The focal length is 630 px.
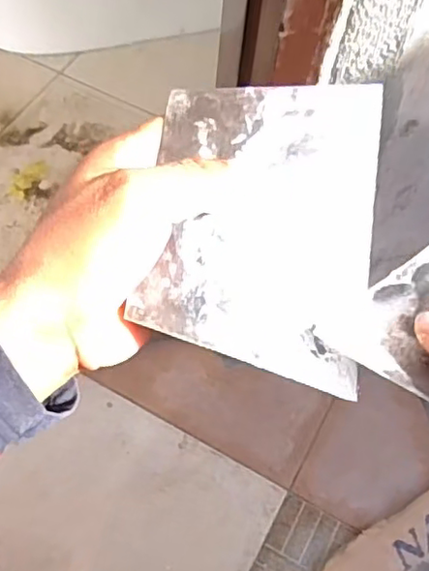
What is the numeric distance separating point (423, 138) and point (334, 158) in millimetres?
277

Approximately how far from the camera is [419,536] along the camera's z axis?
2.430ft

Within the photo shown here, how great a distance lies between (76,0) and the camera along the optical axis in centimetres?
107.1

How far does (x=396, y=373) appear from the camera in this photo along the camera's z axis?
0.237 meters

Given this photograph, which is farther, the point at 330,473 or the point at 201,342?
the point at 330,473

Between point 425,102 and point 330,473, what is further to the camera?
point 330,473

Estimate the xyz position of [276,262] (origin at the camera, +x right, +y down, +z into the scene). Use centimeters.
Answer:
(2.6, -1.0, 27.0)

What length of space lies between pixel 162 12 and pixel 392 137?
0.710m

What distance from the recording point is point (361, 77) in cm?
44.0

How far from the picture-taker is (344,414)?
82.8 cm

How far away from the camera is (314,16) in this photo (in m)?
0.394

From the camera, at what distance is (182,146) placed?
28.5 cm

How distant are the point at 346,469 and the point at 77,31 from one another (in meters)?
0.848

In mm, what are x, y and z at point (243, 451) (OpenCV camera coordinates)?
(37, 211, 791)

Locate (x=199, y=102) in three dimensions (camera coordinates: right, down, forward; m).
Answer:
(-0.007, -0.085, 0.293)

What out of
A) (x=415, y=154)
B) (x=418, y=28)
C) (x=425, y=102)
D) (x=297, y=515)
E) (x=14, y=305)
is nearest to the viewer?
(x=14, y=305)

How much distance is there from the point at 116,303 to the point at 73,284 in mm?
23

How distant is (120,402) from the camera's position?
0.811m

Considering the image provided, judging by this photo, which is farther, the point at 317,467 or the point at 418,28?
the point at 317,467

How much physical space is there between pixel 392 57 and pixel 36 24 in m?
0.842

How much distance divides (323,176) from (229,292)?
0.071m

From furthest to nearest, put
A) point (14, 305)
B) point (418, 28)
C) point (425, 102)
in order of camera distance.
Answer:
point (425, 102) > point (418, 28) > point (14, 305)

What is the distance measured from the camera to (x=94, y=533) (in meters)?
0.726
